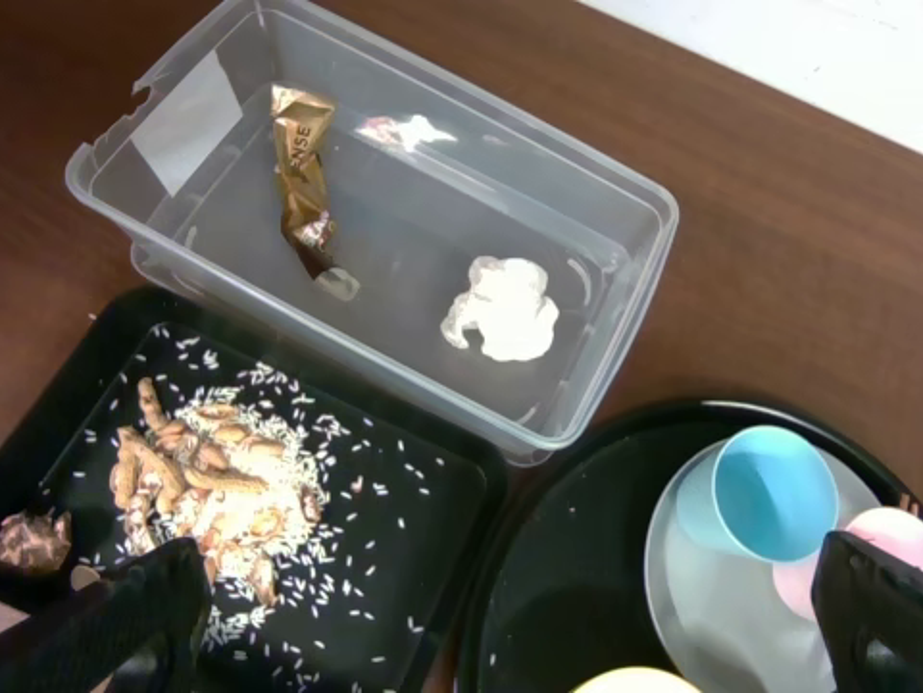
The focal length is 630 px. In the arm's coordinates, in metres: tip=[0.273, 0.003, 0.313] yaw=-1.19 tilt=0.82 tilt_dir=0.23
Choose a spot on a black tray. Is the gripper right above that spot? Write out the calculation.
Black tray: at (47, 472)
Going straight down, the gripper lands at: (431, 571)
Error right in the picture ≈ -0.236 m
Error up in the picture ≈ 0.054 m
Picture right, in the arm's axes = (cos(yaw), sin(yaw)) = (cos(-1.19), sin(-1.19)) = (0.372, -0.928)
Picture up, in the arm's axes = (-sin(yaw), cos(yaw)) = (0.928, 0.372)
Move = error right × picture right + error up × picture up = -0.236 × (0.372, -0.928) + 0.054 × (0.928, 0.372) = (-0.038, 0.239) m
Goal = tip + move = (0.273, 0.003) + (-0.038, 0.239) = (0.235, 0.242) m
Distance to move = √((-0.038)² + 0.239²) = 0.242 m
Lined up (within 0.02 m)? 0.242 ≥ 0.02, so no
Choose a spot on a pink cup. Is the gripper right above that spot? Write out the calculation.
Pink cup: at (889, 528)
Going straight down, the gripper lands at: (431, 571)
Error right in the picture ≈ 0.259 m
Error up in the picture ≈ 0.025 m
Picture right, in the arm's axes = (cos(yaw), sin(yaw)) = (cos(-1.19), sin(-1.19)) = (0.372, -0.928)
Picture up, in the arm's axes = (-sin(yaw), cos(yaw)) = (0.928, 0.372)
Move = error right × picture right + error up × picture up = 0.259 × (0.372, -0.928) + 0.025 × (0.928, 0.372) = (0.120, -0.231) m
Goal = tip + move = (0.273, 0.003) + (0.120, -0.231) = (0.393, -0.228) m
Distance to move = √(0.120² + (-0.231)²) = 0.260 m
Lined up (within 0.02 m)? 0.260 ≥ 0.02, so no
